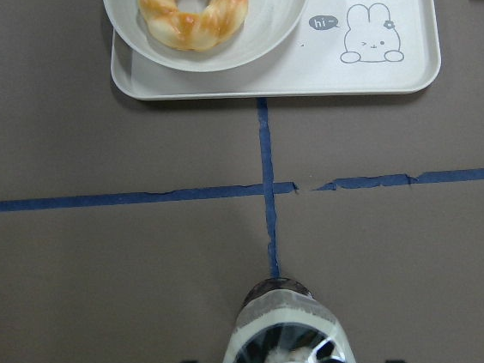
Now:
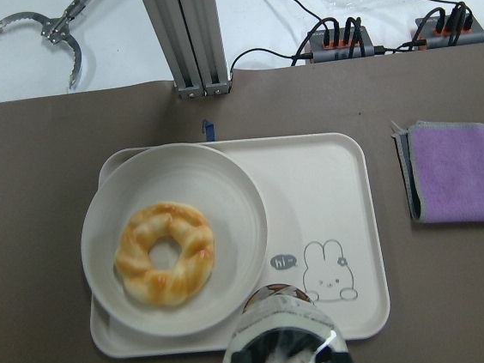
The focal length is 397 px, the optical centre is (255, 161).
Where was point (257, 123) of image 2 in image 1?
out of view
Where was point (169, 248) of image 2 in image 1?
[198, 0]
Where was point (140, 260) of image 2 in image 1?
[166, 0]
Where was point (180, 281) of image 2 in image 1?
[210, 21]
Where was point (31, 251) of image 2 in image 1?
[47, 3]
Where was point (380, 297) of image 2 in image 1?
[429, 59]
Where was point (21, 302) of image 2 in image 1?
[37, 51]
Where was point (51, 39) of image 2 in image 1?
out of view
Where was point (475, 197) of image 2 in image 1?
out of view
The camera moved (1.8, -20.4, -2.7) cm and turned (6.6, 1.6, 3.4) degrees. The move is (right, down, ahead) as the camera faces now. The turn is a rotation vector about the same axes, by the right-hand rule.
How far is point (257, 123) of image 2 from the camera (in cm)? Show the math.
In image 1: out of view, so can't triangulate
Depth ~ 48.8 cm
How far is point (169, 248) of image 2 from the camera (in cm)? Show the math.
In image 1: (198, 0)
Lens distortion: small
With the camera's turn undone = (198, 0) rotated by (-6.6, -1.6, -3.4) degrees = (181, 54)
Shift in y = 54 - 248 = -194 px
Pixels from centre = 54 - 161 = -107 px
Depth = (focal length * move down - pixels from centre * move ahead) / shift = (397 * (-20.4) - (-107) * (-2.7)) / (-194) = (-8098.8 - 288.9) / (-194) = -8387.7 / (-194) = 43.2 cm
